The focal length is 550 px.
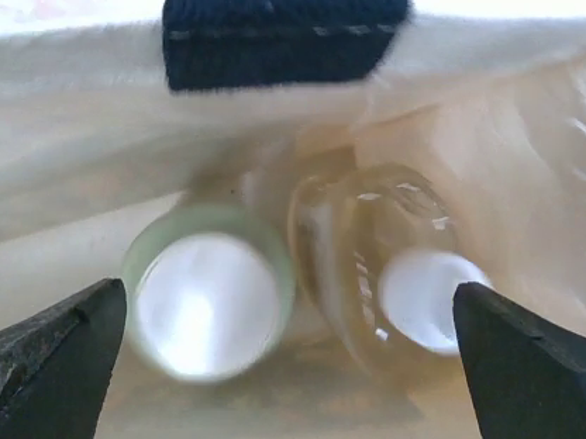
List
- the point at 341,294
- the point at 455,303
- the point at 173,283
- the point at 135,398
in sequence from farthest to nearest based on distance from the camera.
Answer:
the point at 135,398, the point at 341,294, the point at 173,283, the point at 455,303

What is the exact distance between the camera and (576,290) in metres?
0.139

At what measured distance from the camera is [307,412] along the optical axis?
0.350 m

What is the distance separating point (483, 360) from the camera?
0.126m

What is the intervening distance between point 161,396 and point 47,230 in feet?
0.392

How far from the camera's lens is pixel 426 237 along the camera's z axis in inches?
7.76

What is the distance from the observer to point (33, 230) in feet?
1.012

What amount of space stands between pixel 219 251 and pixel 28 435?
95mm

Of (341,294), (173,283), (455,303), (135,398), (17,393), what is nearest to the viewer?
(17,393)

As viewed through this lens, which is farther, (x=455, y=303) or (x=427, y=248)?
(x=427, y=248)

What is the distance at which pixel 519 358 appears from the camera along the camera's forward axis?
106mm

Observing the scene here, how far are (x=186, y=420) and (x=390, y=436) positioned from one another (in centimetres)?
13.2

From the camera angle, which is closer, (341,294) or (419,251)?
(419,251)

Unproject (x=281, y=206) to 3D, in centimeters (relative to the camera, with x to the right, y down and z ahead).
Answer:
(-0.7, -0.8, 33.1)

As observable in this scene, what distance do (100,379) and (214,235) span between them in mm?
71

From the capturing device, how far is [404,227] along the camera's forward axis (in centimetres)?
20.2

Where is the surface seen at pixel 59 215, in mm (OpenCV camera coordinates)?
(-124, -2, 295)

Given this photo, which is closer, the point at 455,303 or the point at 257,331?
the point at 455,303

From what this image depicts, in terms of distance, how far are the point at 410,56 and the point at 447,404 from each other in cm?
32.2

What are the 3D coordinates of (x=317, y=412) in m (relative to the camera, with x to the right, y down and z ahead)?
(0.016, 0.122, 0.351)

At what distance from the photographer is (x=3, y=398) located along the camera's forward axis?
89mm

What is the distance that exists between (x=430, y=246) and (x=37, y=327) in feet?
0.432

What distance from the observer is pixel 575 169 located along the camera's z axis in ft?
0.402
